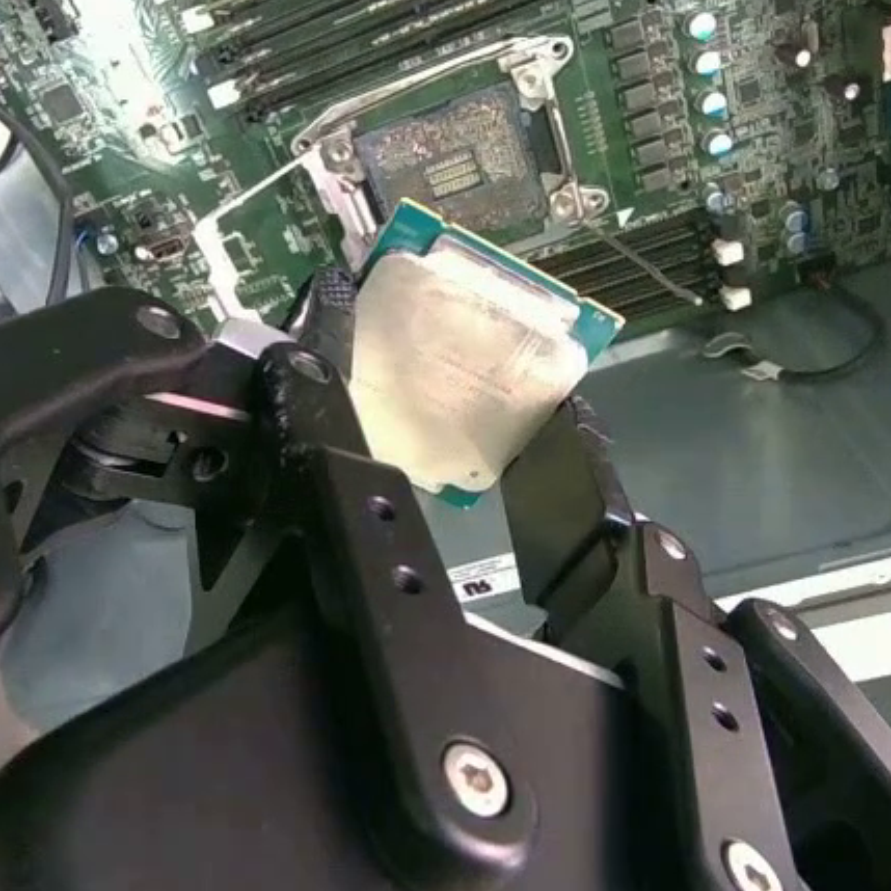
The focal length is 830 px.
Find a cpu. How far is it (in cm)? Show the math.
Position in the image: (468, 368)
Endpoints: (353, 307), (547, 416)
Apparent size = √((547 - 353)² + (416 - 307)²) = 223 px
Actual size ≈ 4.1 cm
Depth = focal length × actual size / apparent size = 830 × 4.1 / 223 = 15.3 cm
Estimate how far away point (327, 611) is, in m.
0.078
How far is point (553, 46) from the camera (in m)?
0.274
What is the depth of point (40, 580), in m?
0.361
